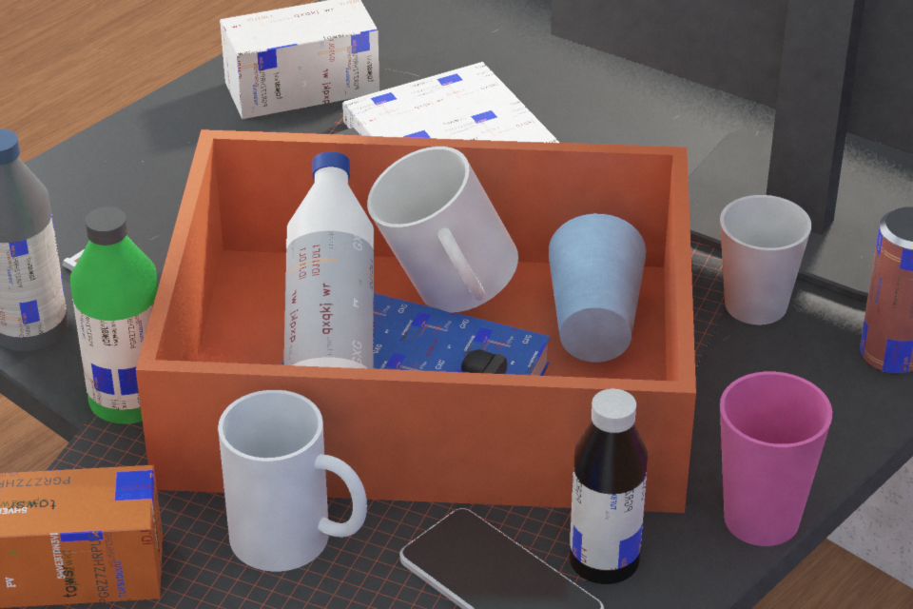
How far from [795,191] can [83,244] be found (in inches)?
24.17

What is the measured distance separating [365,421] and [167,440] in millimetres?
150

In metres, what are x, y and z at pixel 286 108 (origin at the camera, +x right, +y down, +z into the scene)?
(-0.159, -0.183, 1.967)

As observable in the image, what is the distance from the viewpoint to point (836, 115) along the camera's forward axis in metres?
1.73

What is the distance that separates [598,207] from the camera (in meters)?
1.75

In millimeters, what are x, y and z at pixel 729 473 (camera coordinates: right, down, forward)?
(196, 121, 1506)

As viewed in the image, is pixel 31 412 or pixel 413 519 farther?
pixel 31 412

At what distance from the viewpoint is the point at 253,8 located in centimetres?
344.1

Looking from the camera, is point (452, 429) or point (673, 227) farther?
point (673, 227)

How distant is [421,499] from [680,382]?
0.720 ft

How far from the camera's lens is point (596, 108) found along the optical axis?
1.97 metres

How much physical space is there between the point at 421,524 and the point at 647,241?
355 millimetres

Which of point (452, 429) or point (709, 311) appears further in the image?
point (709, 311)

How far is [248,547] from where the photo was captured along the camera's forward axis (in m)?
1.51

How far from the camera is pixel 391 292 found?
1756 mm

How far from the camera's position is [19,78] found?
3.28 metres

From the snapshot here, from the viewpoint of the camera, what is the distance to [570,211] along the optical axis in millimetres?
1750

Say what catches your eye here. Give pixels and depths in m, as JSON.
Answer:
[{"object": "plug", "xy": [484, 363], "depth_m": 1.615}, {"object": "mug", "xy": [448, 241], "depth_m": 1.613}]
